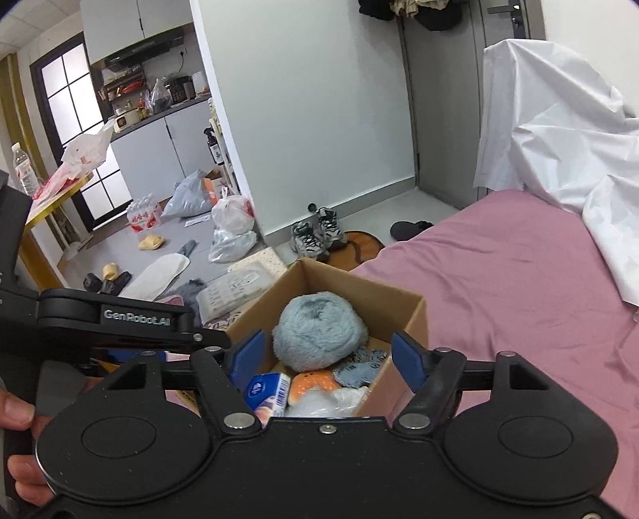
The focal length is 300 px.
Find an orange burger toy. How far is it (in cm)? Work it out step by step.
Position in the image: (313, 383)
Edge pixels: (289, 391), (332, 376)
Span in pixels = sqrt((332 - 289)**2 + (391 - 376)**2) = 46 px
True span ~ 4.5 cm
Distance from the camera = focal length * true span / span in pixels = 300 * 4.5 / 46 = 29.3 cm
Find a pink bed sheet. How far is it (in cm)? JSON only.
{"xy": [519, 288], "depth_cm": 34.4}
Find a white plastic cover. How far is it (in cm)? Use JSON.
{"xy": [559, 131], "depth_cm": 46.8}
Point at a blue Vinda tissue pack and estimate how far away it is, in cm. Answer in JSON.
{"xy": [268, 389], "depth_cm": 27.1}
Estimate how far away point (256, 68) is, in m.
0.989
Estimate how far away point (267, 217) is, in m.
1.355
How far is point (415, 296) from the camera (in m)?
0.263
